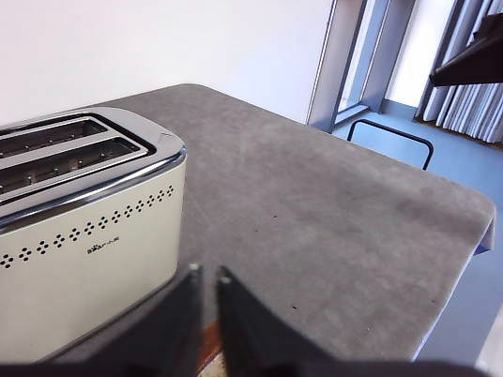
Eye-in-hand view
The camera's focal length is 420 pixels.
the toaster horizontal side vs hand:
Left
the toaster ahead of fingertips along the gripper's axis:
17.4 cm
